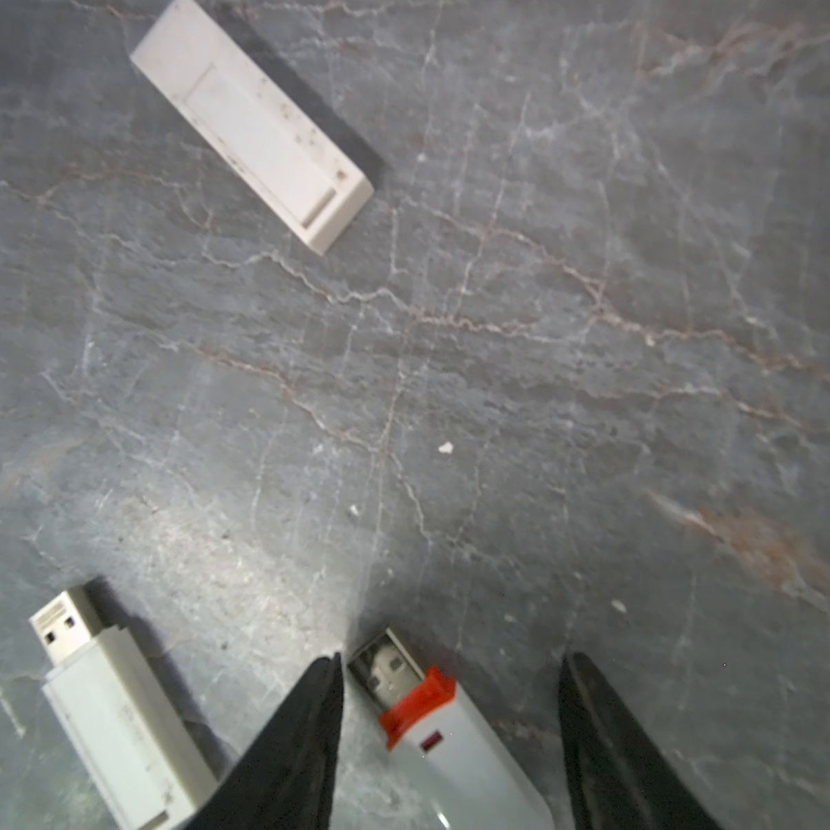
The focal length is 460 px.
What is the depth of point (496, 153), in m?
0.097
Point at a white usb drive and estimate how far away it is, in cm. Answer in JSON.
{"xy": [115, 713], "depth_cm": 10.1}
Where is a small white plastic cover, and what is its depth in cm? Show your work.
Pixel: (221, 90)
Opposite edges: (219, 153), (284, 92)
Apparent size = sqrt((284 - 219)^2 + (153 - 92)^2) = 89 px
Real size ≈ 1.8 cm
Distance from the camera = focal length * real size / apparent size = 460 * 1.8 / 89 = 9.3 cm
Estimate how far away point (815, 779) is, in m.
0.091
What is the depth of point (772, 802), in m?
0.092
